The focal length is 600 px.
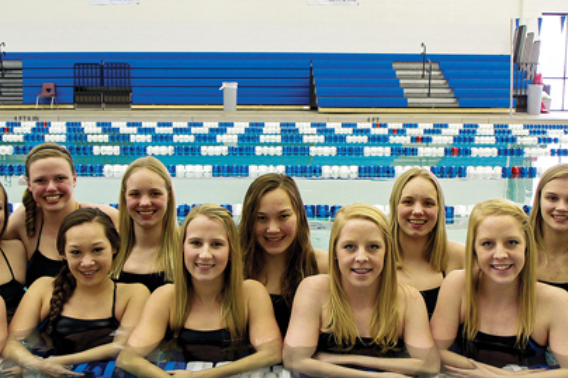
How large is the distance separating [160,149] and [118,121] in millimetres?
4468

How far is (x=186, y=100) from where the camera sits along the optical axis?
1373 cm

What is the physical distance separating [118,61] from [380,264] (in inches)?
523

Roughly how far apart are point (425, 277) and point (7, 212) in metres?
1.73

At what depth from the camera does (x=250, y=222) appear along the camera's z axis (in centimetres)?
223

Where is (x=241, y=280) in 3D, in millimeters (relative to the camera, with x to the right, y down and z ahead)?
(-141, 301, 1977)

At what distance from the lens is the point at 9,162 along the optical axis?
736 centimetres

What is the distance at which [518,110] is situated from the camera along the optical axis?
13.7m

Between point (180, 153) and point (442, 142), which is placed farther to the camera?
point (442, 142)

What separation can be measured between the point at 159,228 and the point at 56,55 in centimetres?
1273

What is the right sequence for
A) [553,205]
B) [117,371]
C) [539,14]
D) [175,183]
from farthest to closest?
[539,14]
[175,183]
[553,205]
[117,371]

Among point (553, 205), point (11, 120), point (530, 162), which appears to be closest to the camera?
point (553, 205)

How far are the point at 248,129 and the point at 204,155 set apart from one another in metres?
2.52

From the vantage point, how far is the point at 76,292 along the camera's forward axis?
83.2 inches

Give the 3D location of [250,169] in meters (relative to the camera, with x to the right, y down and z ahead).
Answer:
(-0.34, -0.20, 6.22)

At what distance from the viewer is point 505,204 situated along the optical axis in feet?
6.10

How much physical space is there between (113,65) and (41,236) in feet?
39.4

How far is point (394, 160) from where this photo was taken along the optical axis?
742cm

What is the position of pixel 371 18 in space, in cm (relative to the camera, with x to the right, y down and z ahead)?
(206, -399, 1408)

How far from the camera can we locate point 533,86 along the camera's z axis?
13.0 m

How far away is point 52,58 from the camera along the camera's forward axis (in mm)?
13837

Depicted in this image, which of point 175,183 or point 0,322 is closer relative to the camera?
point 0,322

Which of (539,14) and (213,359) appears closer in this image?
(213,359)
